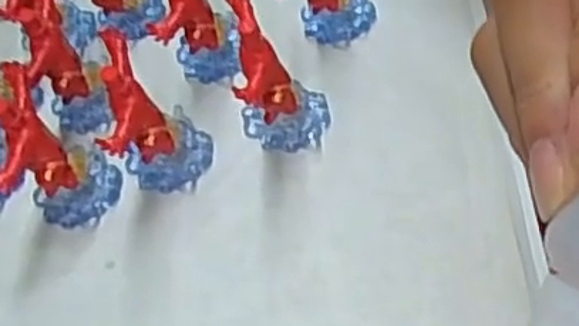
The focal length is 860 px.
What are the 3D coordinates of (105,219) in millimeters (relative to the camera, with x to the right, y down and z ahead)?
(-66, 21, 330)

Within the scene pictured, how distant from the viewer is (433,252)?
282 mm

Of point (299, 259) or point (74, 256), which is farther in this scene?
point (74, 256)

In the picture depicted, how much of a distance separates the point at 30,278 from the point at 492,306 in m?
0.163

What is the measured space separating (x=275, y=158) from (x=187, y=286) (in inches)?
2.40

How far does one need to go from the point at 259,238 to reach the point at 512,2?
17.2 centimetres

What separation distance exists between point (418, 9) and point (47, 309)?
0.186 m

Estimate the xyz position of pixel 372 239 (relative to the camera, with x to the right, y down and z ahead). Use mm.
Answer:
(28, 26, 291)

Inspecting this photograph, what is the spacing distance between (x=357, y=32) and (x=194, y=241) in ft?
0.380

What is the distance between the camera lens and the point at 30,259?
0.325 meters

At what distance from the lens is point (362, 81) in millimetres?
347

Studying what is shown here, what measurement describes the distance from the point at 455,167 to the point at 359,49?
0.272 ft

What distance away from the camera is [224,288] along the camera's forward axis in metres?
0.295

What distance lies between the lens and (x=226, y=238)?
308 mm

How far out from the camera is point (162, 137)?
32.3 cm

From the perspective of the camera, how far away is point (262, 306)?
0.287m

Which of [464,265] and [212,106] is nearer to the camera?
[464,265]

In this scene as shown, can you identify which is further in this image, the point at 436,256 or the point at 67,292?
the point at 67,292

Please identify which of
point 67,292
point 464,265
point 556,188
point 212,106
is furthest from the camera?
point 212,106

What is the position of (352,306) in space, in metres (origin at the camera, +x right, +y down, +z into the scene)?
(0.020, 0.046, 0.277)

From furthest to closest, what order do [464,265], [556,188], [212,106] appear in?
1. [212,106]
2. [464,265]
3. [556,188]

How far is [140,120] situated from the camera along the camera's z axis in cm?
31.7

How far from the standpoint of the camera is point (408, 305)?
0.896ft
